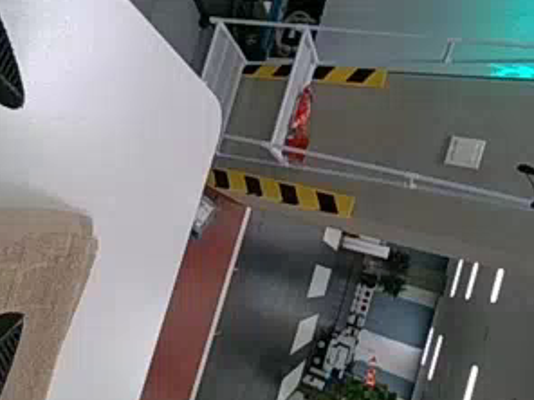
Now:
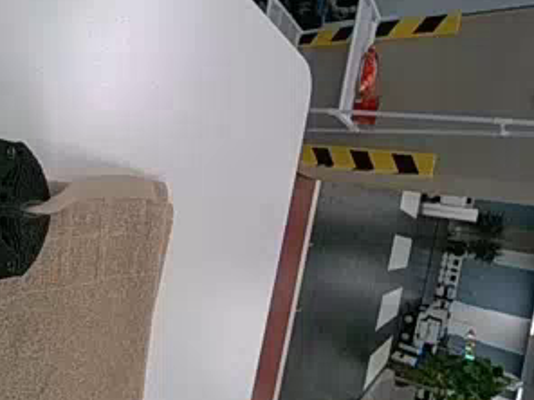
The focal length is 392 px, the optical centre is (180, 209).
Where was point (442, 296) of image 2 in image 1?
[353, 324]
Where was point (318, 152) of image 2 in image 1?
[249, 181]
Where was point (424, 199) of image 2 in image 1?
[345, 234]
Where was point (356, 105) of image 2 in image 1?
[287, 141]
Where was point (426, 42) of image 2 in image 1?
[356, 91]
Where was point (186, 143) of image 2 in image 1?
[44, 178]
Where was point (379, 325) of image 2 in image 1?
[294, 349]
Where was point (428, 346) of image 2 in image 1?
[336, 371]
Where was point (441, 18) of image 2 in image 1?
[370, 72]
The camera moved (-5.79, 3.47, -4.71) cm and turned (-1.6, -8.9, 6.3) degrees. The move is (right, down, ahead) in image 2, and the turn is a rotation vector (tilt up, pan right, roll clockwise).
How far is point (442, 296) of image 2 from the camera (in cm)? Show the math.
Match in image 1: (353, 324)
Lens distortion: small
Corrected for the turn = (353, 324) rotated by (1.6, 8.9, -6.3) degrees = (442, 297)
Shift in y = 297 − 296 = 1 px, too small to triangulate
Depth ≈ 1256.9 cm
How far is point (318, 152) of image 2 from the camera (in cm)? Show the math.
Match in image 1: (249, 181)
Lens distortion: small
Corrected for the turn = (249, 181) rotated by (1.6, 8.9, -6.3) degrees = (310, 157)
Shift in x = 310 − 318 = -8 px, too small to triangulate
Depth ≈ 200.0 cm
